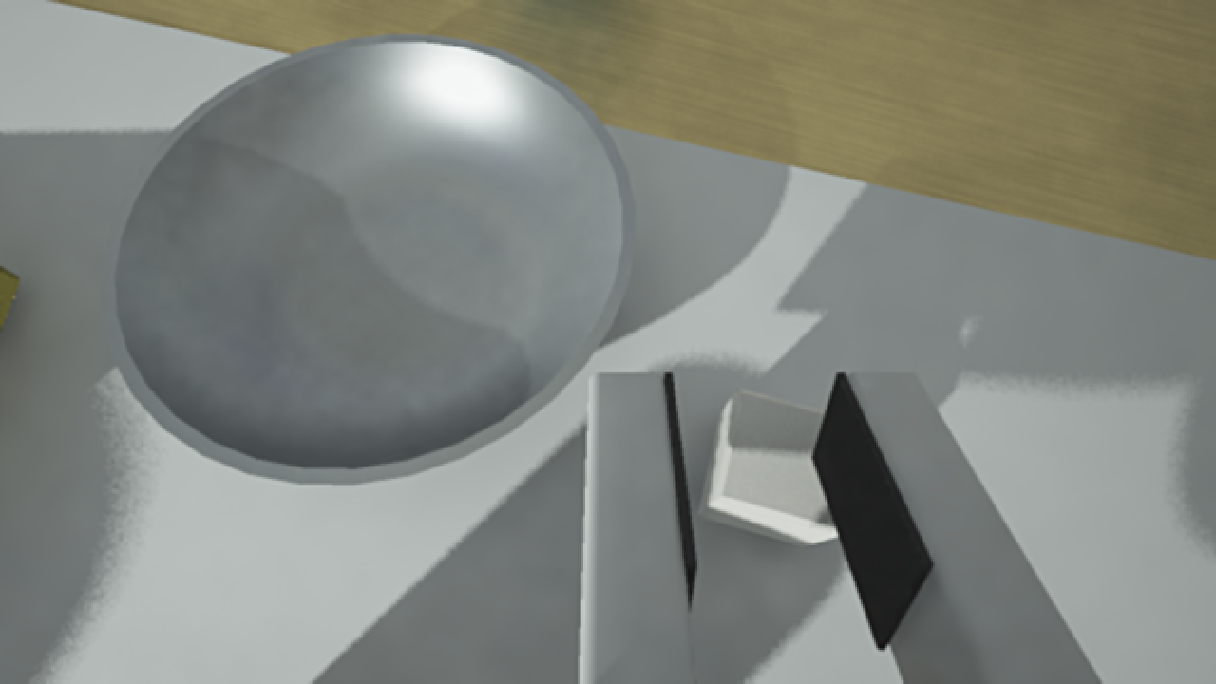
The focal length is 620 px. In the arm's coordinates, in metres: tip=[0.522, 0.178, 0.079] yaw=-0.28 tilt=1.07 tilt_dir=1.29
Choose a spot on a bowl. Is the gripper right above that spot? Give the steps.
Bowl: pixel (367, 259)
Spot straight below the gripper: (732, 434)
Offset right in the image ≈ -0.086 m
Offset up in the image ≈ 0.050 m
Image right, in the arm's axes = (cos(yaw), sin(yaw)) = (cos(-0.28), sin(-0.28)) = (0.961, -0.276)
Image up, in the arm's axes = (-sin(yaw), cos(yaw)) = (0.276, 0.961)
Move = offset right * image right + offset up * image up = -0.086 * (0.961, -0.276) + 0.050 * (0.276, 0.961) = (-0.069, 0.072) m
Goal = tip + move = (0.522, 0.178) + (-0.069, 0.072) = (0.453, 0.250) m
Distance to move = sqrt((-0.069)^2 + 0.072^2) = 0.100 m
Lined up (within 0.02 m)? 0.100 >= 0.02, so no
